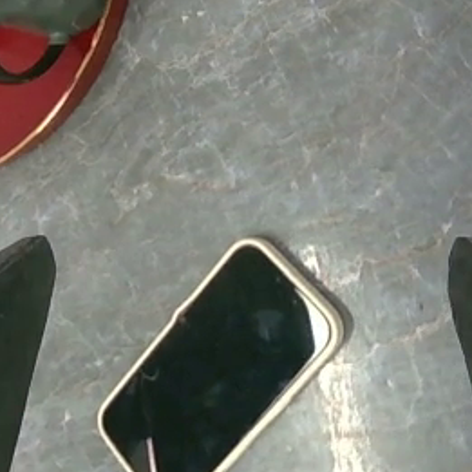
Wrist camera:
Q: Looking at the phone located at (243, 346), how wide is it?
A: Around 7.5 cm
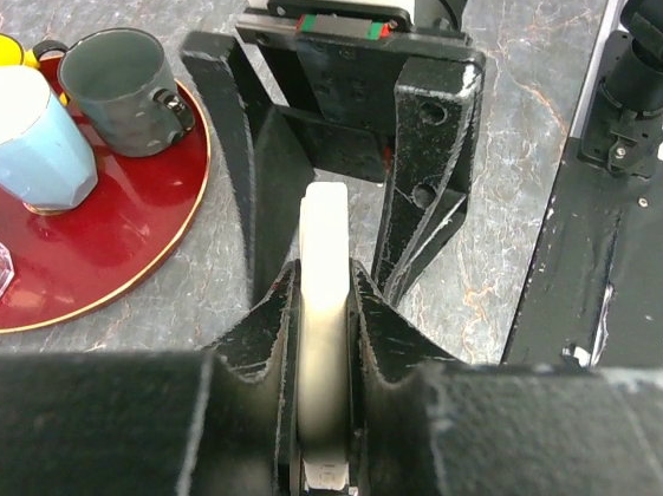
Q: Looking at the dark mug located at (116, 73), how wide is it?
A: Around 8.5 cm
